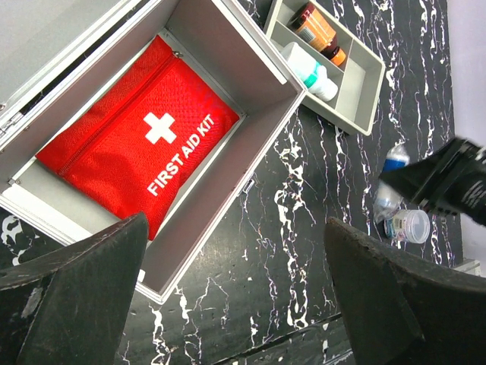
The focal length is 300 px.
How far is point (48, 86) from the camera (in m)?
0.196
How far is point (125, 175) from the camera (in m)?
0.295
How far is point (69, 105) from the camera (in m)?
0.251
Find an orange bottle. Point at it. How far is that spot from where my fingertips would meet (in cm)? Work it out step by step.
Where the fingertips would meet: pixel (233, 222), depth: about 14.9 cm
Orange bottle: pixel (307, 22), depth: about 42.0 cm
Ahead = object depth - fingertip depth = 42.0 - 14.9 = 27.1 cm
Right of the fingertips: about 10.2 cm
Down from the fingertips: about -25.0 cm
Total distance = sqrt(ahead^2 + right^2 + down^2) = sqrt(27.1^2 + 10.2^2 + (-25.0)^2) = 38.3 cm
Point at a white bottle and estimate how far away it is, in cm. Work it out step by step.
Location: (313, 74)
Opposite edges: (287, 44), (333, 97)
Span in the image = sqrt((333 - 287)^2 + (97 - 44)^2) = 70 px
True span: about 10.7 cm
Depth = focal length * true span / span in the image = 300 * 10.7 / 70 = 45.9 cm
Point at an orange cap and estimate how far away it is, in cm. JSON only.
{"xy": [339, 57], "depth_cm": 45.7}
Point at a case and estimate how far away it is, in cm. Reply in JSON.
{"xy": [218, 39], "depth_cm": 31.4}
